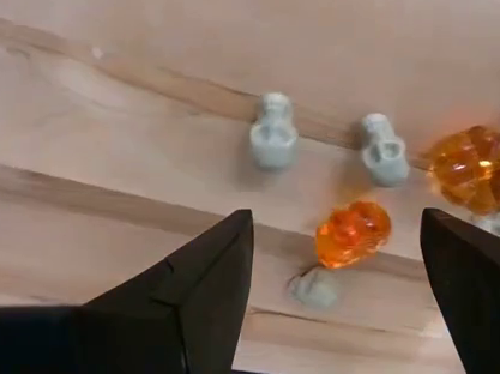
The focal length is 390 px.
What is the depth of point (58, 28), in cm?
8.6
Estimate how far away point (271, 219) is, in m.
0.121
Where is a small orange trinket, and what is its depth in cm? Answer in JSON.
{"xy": [353, 234], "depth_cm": 10.7}
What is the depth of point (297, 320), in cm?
15.4
